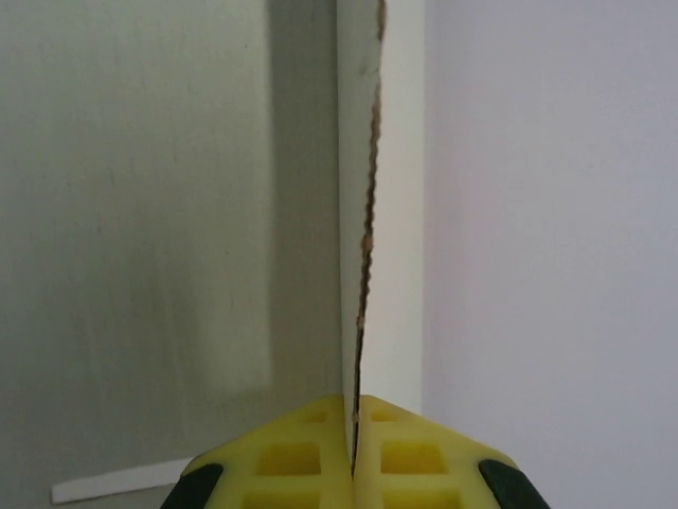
Is point x=568, y=234 farther from the camera than point x=40, y=274, or is it the other way around?
point x=568, y=234

Please determine how far apart point x=38, y=311 and point x=549, y=300 are. Use cm.
43

Compare point x=10, y=311 with point x=471, y=122: which one is closer to the camera?
point x=10, y=311

What is the depth value of point x=28, y=257 in cm?
10

I'd like the distance from the camera to point x=38, y=311. Use cm.
10

